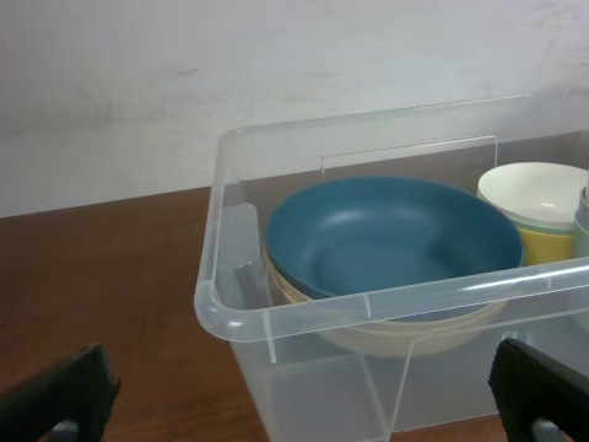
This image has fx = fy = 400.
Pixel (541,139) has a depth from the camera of 422 millimetres.
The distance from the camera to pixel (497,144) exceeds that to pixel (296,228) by 55 millimetres.
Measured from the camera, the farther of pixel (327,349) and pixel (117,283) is pixel (117,283).
